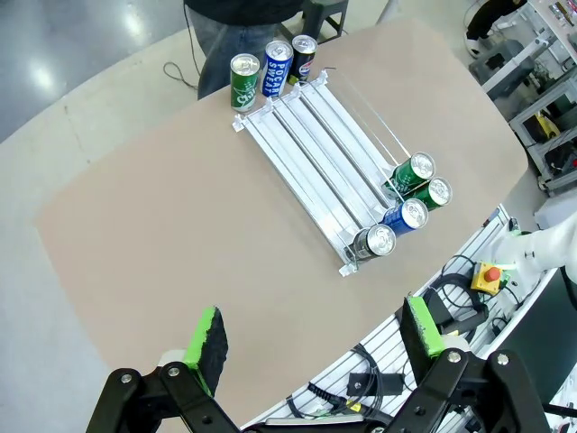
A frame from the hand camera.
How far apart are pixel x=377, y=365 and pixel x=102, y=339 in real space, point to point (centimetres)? roughly 61.3 cm
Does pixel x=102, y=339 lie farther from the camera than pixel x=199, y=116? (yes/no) no
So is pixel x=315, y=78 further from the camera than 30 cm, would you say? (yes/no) yes
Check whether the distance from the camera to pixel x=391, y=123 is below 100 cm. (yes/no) yes
